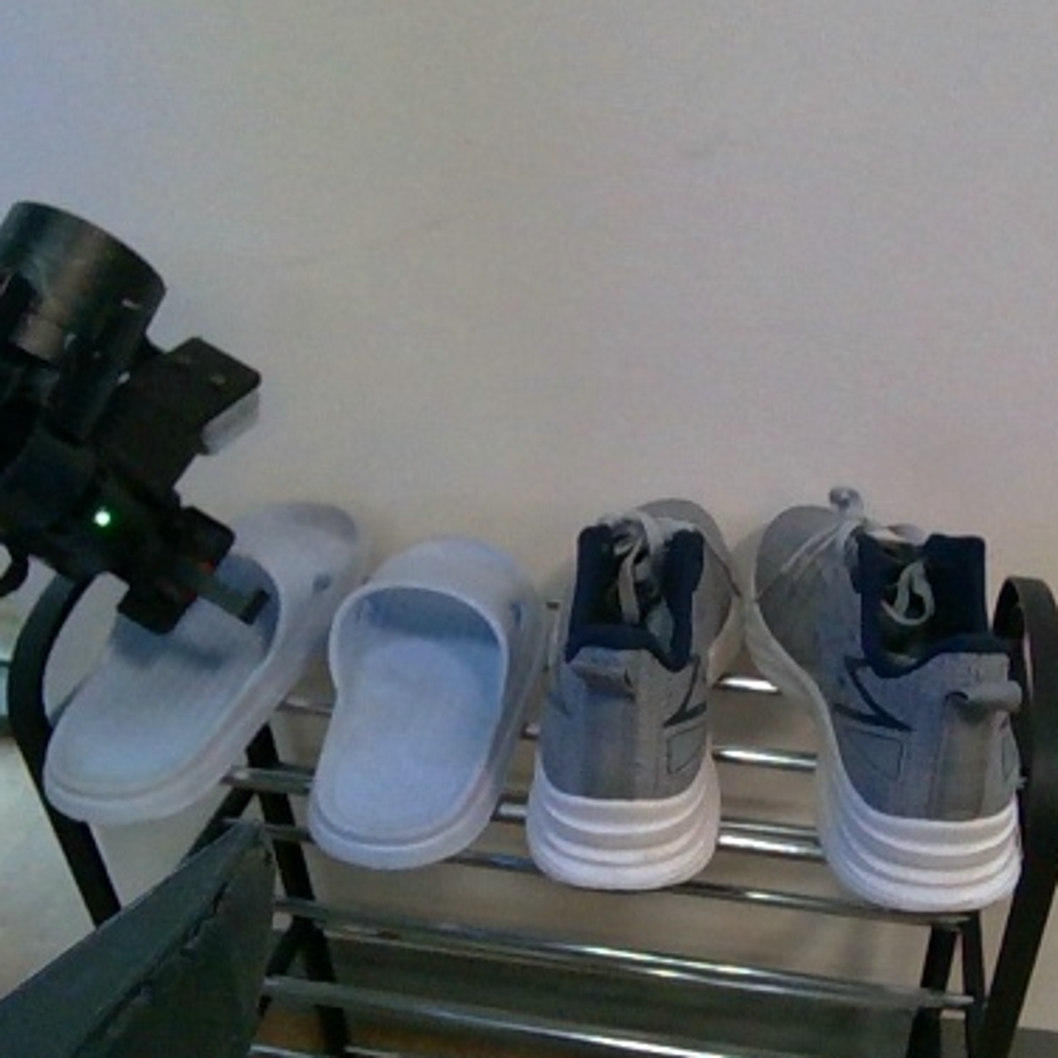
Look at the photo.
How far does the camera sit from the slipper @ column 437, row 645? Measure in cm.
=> 55.4cm
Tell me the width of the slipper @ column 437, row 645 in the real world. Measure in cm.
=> 8.9cm
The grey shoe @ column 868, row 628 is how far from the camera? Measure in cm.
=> 44.3cm
